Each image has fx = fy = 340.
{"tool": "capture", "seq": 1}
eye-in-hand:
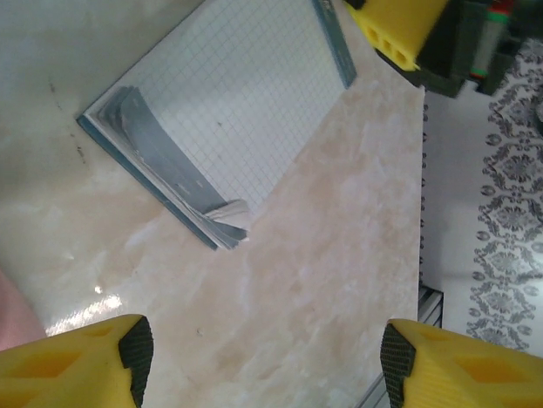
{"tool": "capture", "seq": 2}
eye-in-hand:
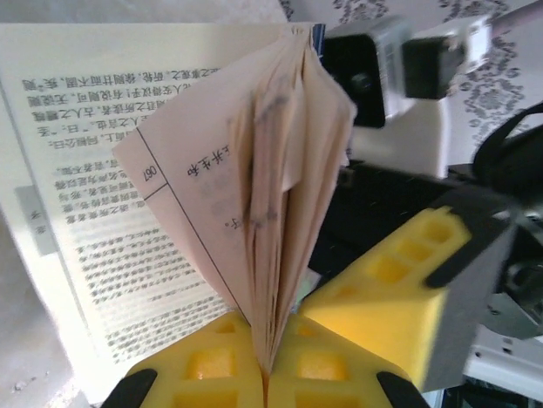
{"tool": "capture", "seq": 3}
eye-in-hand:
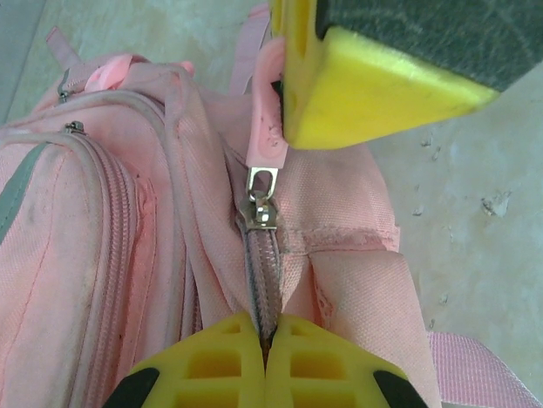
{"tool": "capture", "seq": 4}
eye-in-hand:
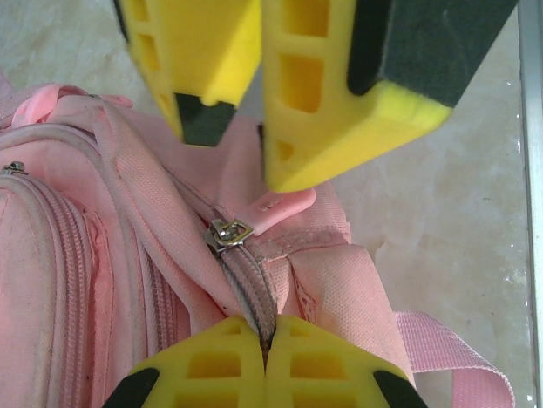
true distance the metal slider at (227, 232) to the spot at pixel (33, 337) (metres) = 0.074
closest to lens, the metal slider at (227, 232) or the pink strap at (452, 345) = metal slider
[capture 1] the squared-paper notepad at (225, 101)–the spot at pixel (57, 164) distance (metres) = 0.084
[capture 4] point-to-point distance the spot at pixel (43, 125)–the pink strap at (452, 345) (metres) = 0.186
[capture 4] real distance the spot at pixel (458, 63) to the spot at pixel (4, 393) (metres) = 0.154
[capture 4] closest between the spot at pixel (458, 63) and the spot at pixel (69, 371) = spot at pixel (458, 63)
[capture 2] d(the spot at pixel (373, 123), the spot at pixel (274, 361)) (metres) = 0.122
